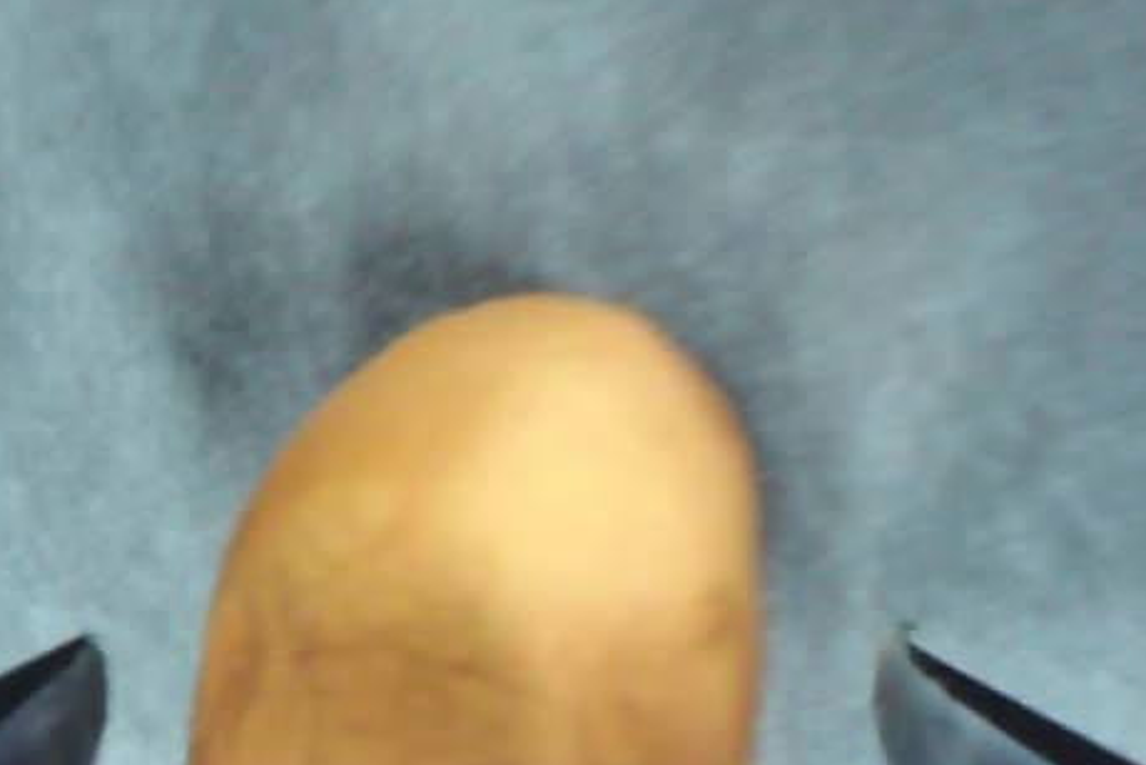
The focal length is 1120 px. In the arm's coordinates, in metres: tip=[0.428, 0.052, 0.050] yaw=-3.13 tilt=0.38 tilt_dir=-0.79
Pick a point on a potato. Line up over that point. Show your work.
Potato: pixel (477, 654)
Going straight down, the gripper lands at: (517, 717)
Error right in the image ≈ 0.003 m
Error up in the image ≈ 0.015 m
Image right, in the arm's axes = (cos(yaw), sin(yaw)) = (cos(-3.13), sin(-3.13)) = (-1.000, -0.012)
Image up, in the arm's axes = (-sin(yaw), cos(yaw)) = (0.012, -1.000)
Move = error right × image right + error up × image up = 0.003 × (-1.000, -0.012) + 0.015 × (0.012, -1.000) = (-0.003, -0.015) m
New position = tip + move = (0.428, 0.052) + (-0.003, -0.015) = (0.425, 0.037) m
Distance to move = √((-0.003)² + (-0.015)²) = 0.015 m
Lined up before the move (within 0.02 m)? 0.015 < 0.02, so yes
